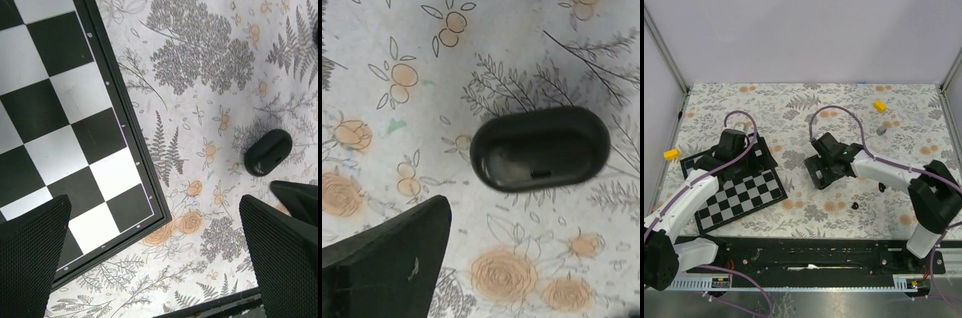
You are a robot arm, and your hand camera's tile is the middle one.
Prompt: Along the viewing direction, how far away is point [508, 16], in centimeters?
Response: 16.6 cm

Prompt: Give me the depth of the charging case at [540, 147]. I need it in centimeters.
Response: 16.3 cm

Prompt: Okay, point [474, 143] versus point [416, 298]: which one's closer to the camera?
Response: point [416, 298]

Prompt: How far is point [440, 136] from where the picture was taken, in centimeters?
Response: 19.6 cm

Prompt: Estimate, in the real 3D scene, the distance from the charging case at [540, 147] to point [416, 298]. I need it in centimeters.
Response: 8.0 cm

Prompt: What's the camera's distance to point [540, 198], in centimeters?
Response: 19.9 cm

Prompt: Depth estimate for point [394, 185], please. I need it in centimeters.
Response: 21.3 cm

